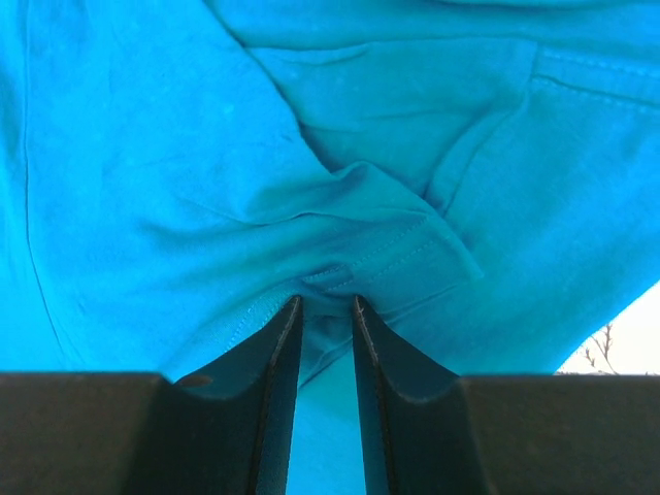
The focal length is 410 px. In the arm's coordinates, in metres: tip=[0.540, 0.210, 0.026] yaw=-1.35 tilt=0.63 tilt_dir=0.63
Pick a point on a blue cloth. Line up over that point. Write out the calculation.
Blue cloth: at (213, 160)
Going straight down, the gripper lands at: (328, 301)
Offset right in the picture ≈ -0.042 m
Offset up in the picture ≈ 0.051 m
Picture right, in the arm's axes = (cos(yaw), sin(yaw)) = (cos(-1.35), sin(-1.35)) = (0.219, -0.976)
Picture up, in the arm's axes = (-sin(yaw), cos(yaw)) = (0.976, 0.219)
Move = offset right × picture right + offset up × picture up = -0.042 × (0.219, -0.976) + 0.051 × (0.976, 0.219) = (0.041, 0.052) m
New position = tip + move = (0.540, 0.210) + (0.041, 0.052) = (0.581, 0.262) m
Distance to move = √(0.041² + 0.052²) = 0.066 m
Lined up to begin with (within 0.02 m)? 0.066 ≥ 0.02, so no
